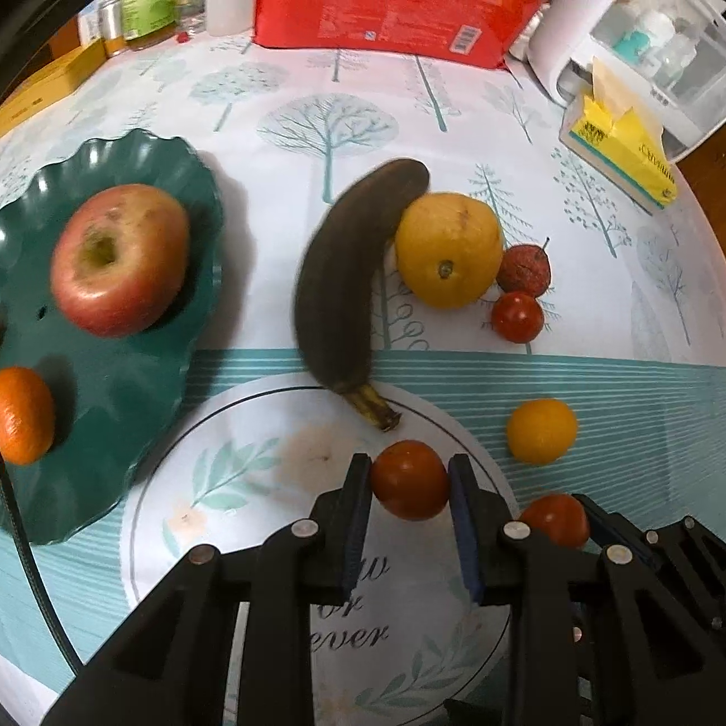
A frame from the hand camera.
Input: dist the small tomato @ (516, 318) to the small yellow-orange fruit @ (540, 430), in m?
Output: 0.056 metres
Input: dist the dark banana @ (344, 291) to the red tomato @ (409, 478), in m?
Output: 0.076 metres
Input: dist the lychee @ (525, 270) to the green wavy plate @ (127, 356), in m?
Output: 0.203 metres
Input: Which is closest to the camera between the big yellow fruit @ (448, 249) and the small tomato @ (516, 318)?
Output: the big yellow fruit
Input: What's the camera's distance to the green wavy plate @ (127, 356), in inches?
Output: 4.8 inches
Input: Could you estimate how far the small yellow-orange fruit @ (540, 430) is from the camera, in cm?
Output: 14.5 centimetres
